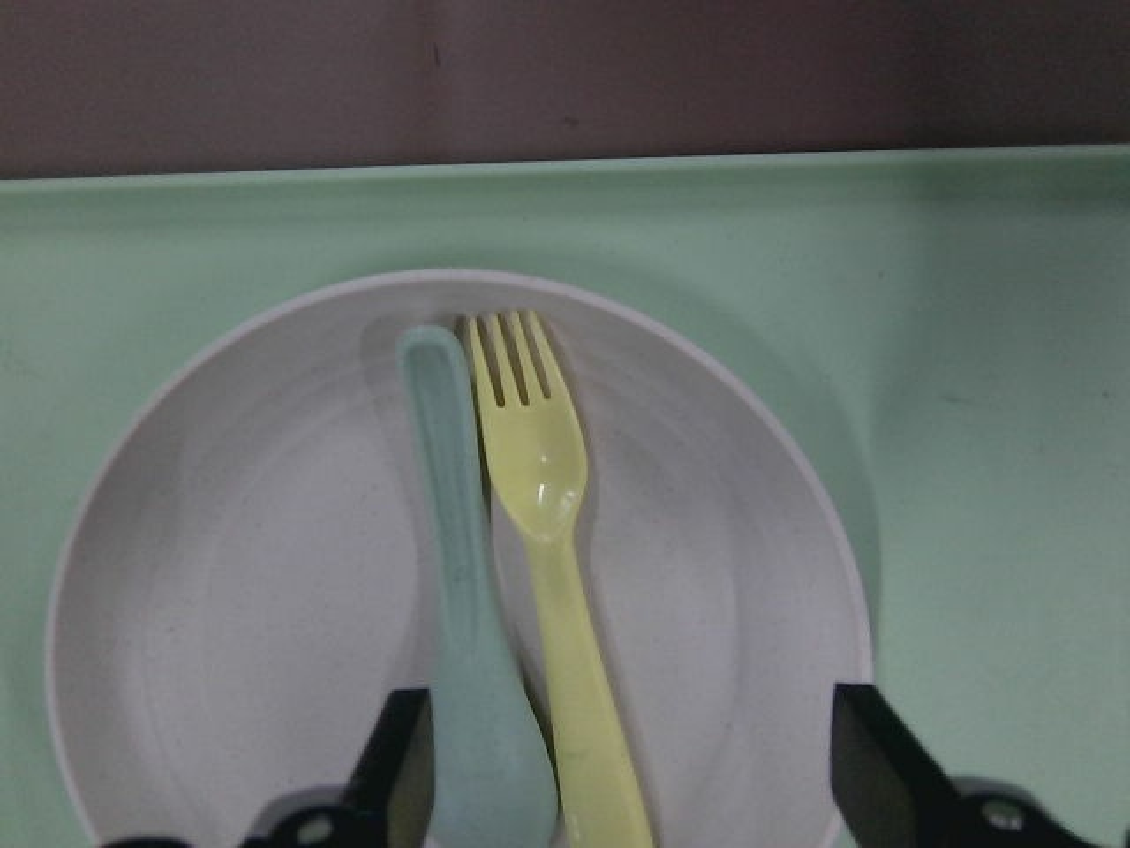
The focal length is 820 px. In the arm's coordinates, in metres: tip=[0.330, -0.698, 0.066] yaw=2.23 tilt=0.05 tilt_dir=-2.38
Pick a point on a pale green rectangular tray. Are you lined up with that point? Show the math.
Pale green rectangular tray: at (924, 308)
Going straight down, the gripper lands at: (616, 632)
Error right in the image ~ 0.083 m
Error up in the image ~ 0.086 m
Image right, in the arm's axes = (cos(yaw), sin(yaw)) = (cos(2.23), sin(2.23)) = (-0.612, 0.790)
Image up, in the arm's axes = (-sin(yaw), cos(yaw)) = (-0.790, -0.612)
Move = error right * image right + error up * image up = 0.083 * (-0.612, 0.790) + 0.086 * (-0.790, -0.612) = (-0.119, 0.013) m
New position = tip + move = (0.330, -0.698) + (-0.119, 0.013) = (0.211, -0.685) m
Distance to move = sqrt((-0.119)**2 + 0.013**2) = 0.120 m
Lined up (within 0.02 m)? 0.120 >= 0.02, so no
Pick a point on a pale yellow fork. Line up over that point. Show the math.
Pale yellow fork: at (527, 416)
Going straight down, the gripper lands at: (616, 632)
Error right in the image ~ -0.022 m
Error up in the image ~ 0.060 m
Image right, in the arm's axes = (cos(yaw), sin(yaw)) = (cos(2.23), sin(2.23)) = (-0.612, 0.790)
Image up, in the arm's axes = (-sin(yaw), cos(yaw)) = (-0.790, -0.612)
Move = error right * image right + error up * image up = -0.022 * (-0.612, 0.790) + 0.060 * (-0.790, -0.612) = (-0.034, -0.054) m
New position = tip + move = (0.330, -0.698) + (-0.034, -0.054) = (0.296, -0.752) m
Distance to move = sqrt((-0.034)**2 + (-0.054)**2) = 0.064 m
Lined up already (within 0.02 m)? 0.064 >= 0.02, so no
